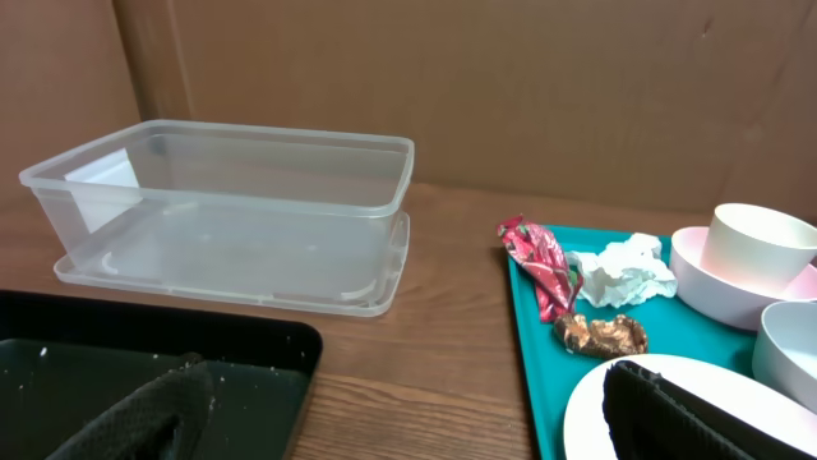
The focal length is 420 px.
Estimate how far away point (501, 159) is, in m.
0.587
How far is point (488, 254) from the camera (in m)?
0.460
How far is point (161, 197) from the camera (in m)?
0.322
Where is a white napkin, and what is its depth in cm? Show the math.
Pixel: (626, 272)
Endpoints: (614, 243), (630, 304)
Size in the image = sqrt((630 - 614)**2 + (304 - 243)**2) = 63 px
Actual size ~ 5.7 cm
Depth = focal length * actual size / size in the image = 420 * 5.7 / 63 = 38.0 cm
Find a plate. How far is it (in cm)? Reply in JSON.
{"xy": [721, 387], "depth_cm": 28.1}
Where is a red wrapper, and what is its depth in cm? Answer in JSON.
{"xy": [529, 240], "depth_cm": 43.3}
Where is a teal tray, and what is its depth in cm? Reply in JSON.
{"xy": [684, 334], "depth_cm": 35.5}
